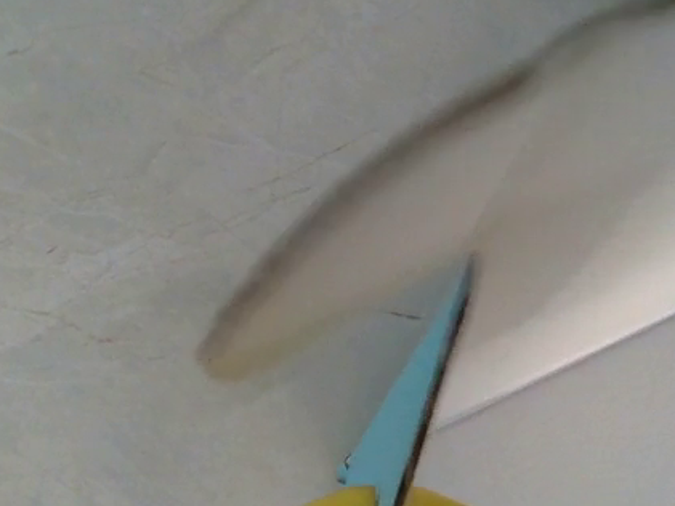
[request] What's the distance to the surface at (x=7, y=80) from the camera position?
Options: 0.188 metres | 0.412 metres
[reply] 0.188 metres
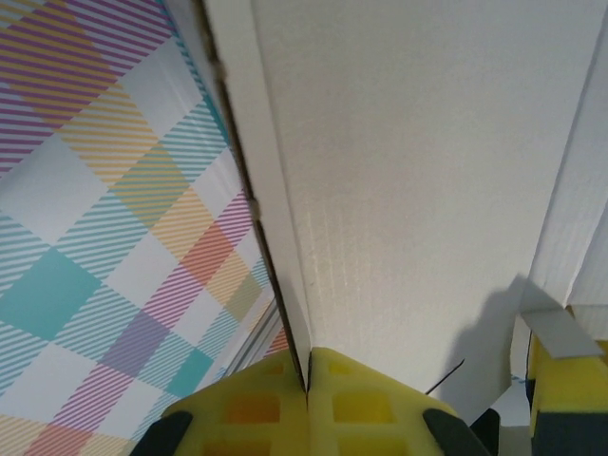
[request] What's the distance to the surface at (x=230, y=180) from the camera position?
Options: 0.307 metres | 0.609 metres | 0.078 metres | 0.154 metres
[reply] 0.609 metres
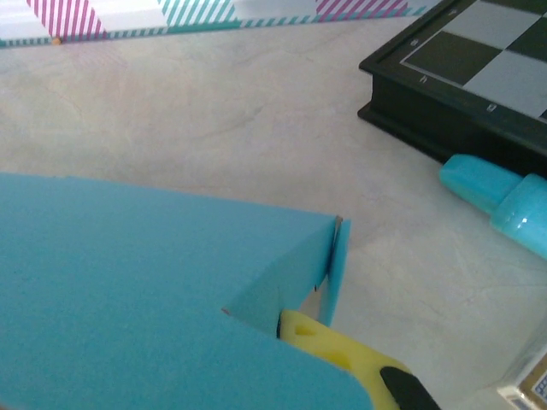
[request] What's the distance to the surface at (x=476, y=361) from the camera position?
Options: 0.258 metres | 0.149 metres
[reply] 0.149 metres
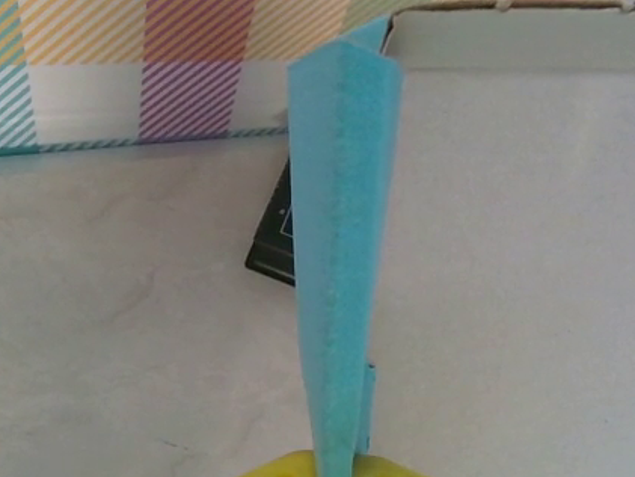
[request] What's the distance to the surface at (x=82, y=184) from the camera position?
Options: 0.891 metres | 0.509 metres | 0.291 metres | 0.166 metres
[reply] 0.509 metres
